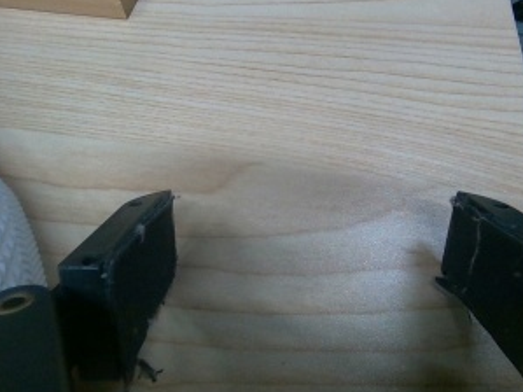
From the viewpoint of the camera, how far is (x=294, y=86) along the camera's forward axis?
0.449ft

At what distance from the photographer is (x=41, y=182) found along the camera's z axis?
0.396ft

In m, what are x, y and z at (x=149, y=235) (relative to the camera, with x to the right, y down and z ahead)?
(-0.023, 0.008, 0.078)

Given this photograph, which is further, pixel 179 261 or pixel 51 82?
pixel 51 82

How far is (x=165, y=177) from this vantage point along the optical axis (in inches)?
4.73

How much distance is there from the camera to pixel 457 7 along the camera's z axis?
0.509ft

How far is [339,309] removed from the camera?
9.9cm

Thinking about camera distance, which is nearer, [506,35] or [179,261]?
[179,261]

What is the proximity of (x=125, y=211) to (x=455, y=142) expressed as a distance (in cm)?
10.4

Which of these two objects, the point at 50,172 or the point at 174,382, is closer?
the point at 174,382

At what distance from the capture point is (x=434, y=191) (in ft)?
0.376

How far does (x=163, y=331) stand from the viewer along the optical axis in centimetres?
9.8

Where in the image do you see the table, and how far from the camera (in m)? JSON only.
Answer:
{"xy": [322, 121], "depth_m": 0.129}

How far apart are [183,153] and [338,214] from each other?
2.10 inches

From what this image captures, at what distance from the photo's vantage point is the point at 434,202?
0.371 ft

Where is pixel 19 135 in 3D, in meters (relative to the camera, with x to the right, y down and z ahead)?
(-0.081, -0.020, 0.130)

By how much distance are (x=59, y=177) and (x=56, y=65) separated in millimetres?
52

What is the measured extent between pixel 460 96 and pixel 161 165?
0.106 meters
